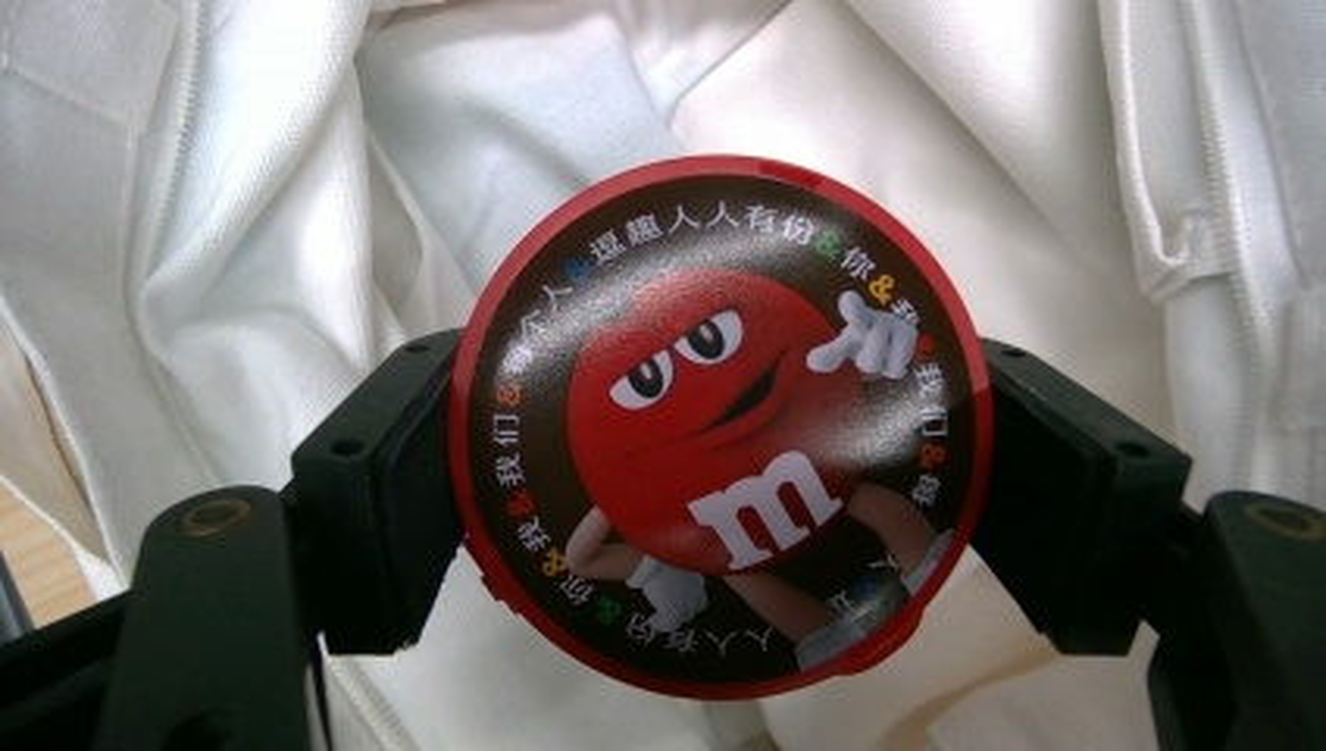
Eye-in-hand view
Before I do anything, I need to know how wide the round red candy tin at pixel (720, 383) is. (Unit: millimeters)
65 millimeters
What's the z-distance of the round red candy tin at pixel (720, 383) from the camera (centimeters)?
8.0 centimeters
